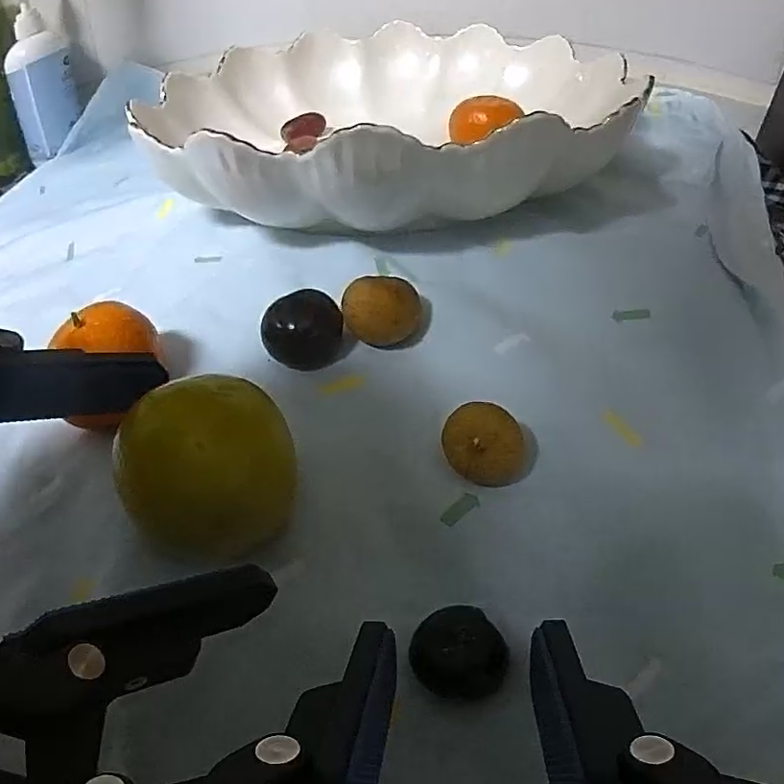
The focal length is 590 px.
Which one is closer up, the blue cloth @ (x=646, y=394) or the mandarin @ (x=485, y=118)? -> the blue cloth
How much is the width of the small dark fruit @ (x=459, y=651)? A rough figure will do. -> 2 cm
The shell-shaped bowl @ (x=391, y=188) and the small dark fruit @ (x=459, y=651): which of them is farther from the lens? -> the shell-shaped bowl
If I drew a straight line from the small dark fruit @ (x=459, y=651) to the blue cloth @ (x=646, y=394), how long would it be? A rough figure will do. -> 10 cm
